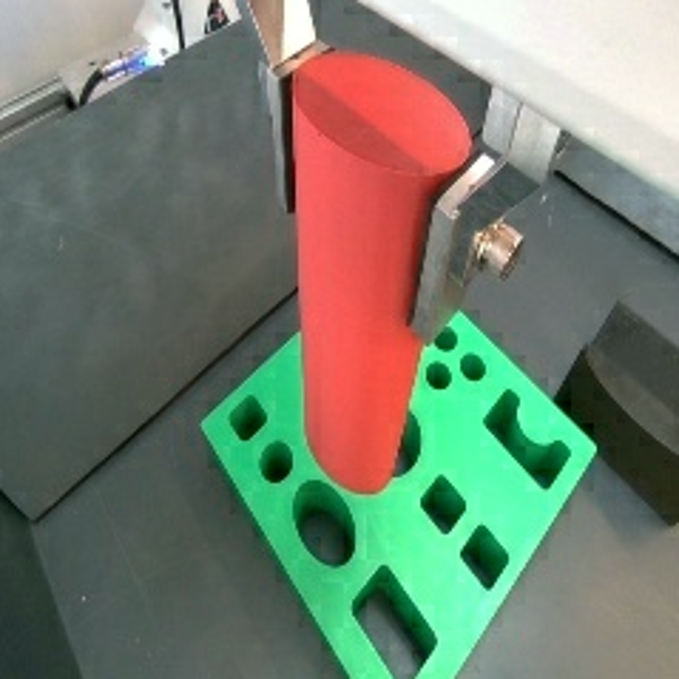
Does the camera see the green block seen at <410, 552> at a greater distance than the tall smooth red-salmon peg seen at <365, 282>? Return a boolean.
true
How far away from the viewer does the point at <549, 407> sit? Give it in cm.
~37.5 cm
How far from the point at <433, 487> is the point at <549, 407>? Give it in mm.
~113 mm
